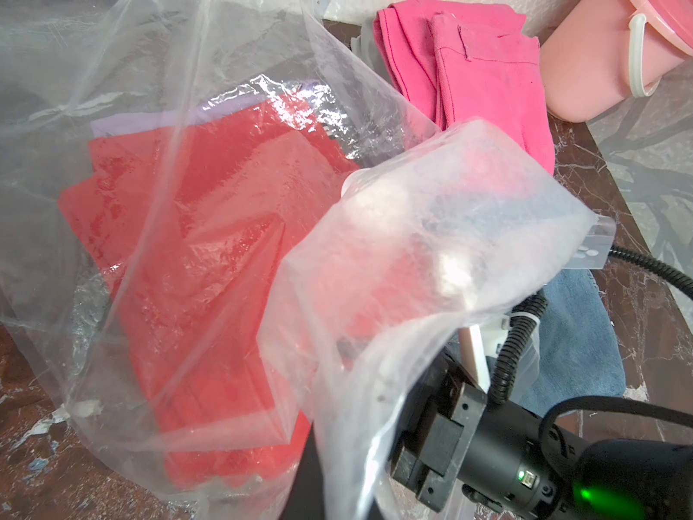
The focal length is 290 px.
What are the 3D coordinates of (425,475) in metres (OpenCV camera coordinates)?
(0.041, 0.106, 0.157)

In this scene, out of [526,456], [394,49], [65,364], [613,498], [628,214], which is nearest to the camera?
[613,498]

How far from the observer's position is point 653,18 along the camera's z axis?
43.4 cm

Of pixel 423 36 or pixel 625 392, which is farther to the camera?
pixel 625 392

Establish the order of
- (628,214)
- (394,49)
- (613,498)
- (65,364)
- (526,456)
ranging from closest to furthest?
1. (613,498)
2. (526,456)
3. (65,364)
4. (394,49)
5. (628,214)

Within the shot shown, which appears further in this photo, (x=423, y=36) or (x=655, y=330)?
(x=655, y=330)

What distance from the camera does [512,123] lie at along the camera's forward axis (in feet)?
1.295

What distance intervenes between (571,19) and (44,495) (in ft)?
2.959

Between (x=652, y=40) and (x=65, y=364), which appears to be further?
(x=652, y=40)

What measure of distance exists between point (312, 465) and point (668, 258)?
2.733ft

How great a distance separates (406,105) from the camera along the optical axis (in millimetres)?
356

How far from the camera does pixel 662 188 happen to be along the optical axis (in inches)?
23.84

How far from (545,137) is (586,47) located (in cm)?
23.5

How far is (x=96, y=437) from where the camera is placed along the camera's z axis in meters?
0.218

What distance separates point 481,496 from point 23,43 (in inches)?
20.68

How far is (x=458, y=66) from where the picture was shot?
1.194 ft

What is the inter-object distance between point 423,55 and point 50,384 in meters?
0.491

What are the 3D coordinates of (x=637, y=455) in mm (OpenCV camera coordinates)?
(129, 81, 138)

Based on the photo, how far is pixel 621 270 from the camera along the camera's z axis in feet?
1.763

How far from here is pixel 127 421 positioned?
22.3 cm

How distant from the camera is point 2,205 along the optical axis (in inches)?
8.95

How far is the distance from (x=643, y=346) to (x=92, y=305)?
74.0 cm

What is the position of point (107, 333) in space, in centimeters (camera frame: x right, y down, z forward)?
(-19.8, 5.7, 22.9)
